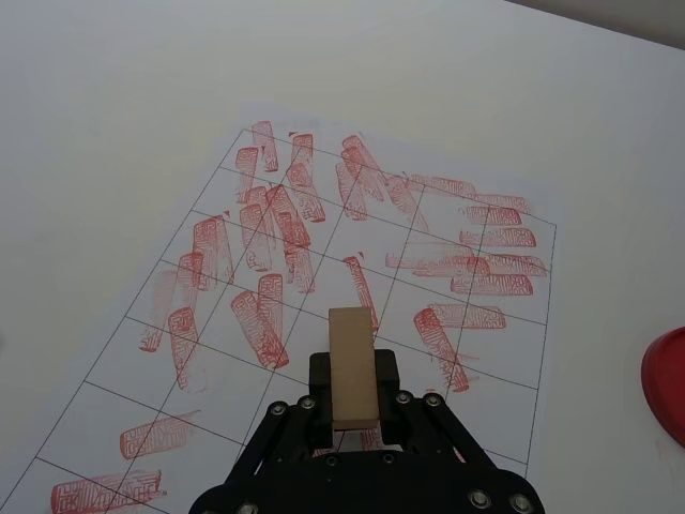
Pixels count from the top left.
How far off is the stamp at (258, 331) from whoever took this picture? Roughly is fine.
Approximately 206 millimeters.
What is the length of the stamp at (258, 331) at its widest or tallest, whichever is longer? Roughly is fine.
Looks like 42 millimeters.
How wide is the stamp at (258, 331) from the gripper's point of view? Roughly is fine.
Just about 13 millimeters.
